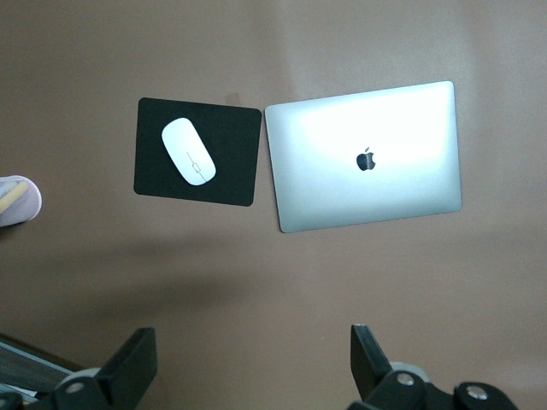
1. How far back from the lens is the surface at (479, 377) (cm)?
58.9 centimetres
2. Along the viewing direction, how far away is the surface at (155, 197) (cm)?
56.8 centimetres
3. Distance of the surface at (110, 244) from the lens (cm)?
58.2 centimetres
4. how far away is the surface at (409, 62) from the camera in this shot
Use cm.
52.5 centimetres
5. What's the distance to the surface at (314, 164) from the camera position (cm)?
54.5 centimetres
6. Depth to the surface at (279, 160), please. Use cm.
54.7 centimetres
